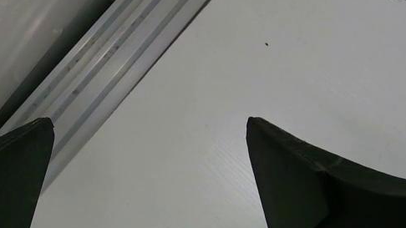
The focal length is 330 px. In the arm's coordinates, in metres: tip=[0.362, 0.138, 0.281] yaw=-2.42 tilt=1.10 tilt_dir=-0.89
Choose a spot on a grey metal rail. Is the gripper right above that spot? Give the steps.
Grey metal rail: at (141, 42)
Going straight down, the gripper lands at: (140, 147)
Gap right in the image ≈ 0.001 m
Gap up in the image ≈ 0.142 m
Image right, in the arm's axes = (cos(yaw), sin(yaw)) = (cos(-2.42), sin(-2.42)) = (-0.751, -0.661)
Image up, in the arm's axes = (-sin(yaw), cos(yaw)) = (0.661, -0.751)
Move = gap right × image right + gap up × image up = 0.001 × (-0.751, -0.661) + 0.142 × (0.661, -0.751) = (0.093, -0.107) m
New position = tip + move = (0.362, 0.138) + (0.093, -0.107) = (0.455, 0.031) m
Length of the move = √(0.093² + (-0.107)²) = 0.142 m
Lined up (within 0.02 m)? 0.142 ≥ 0.02, so no
